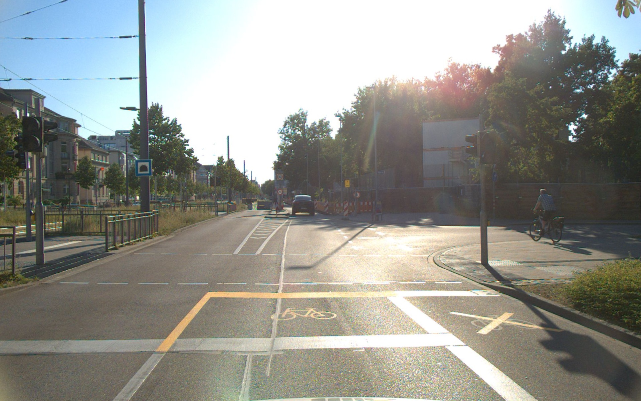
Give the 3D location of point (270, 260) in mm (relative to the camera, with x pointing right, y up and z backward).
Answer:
(-1401, -1505, -13573)

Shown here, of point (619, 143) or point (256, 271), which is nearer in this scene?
point (256, 271)

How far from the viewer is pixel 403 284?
9.99 m

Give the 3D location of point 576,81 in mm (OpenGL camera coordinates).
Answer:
(25366, 11222, -54630)

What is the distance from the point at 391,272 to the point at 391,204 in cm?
3845

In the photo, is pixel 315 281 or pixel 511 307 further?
pixel 315 281

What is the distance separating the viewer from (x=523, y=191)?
3508cm

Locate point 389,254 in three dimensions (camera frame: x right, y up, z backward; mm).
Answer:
(1844, -1565, -15510)

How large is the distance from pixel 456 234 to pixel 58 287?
55.6 feet

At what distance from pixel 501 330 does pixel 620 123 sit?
2380 inches

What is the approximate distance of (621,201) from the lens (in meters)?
33.1

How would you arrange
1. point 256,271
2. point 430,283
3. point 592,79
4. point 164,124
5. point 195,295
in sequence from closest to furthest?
point 195,295 < point 430,283 < point 256,271 < point 164,124 < point 592,79

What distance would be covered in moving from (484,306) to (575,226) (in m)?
21.8

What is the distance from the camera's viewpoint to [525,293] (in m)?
8.60

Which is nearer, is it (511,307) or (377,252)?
(511,307)

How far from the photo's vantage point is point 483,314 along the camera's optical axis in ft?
24.0

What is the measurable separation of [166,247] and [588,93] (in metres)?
49.1

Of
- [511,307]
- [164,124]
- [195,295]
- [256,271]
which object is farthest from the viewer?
[164,124]

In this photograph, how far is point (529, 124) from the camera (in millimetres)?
36528

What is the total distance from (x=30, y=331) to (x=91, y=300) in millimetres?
1783

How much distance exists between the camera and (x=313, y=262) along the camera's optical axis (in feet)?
43.2

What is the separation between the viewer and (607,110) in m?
65.1

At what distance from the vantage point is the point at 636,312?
251 inches
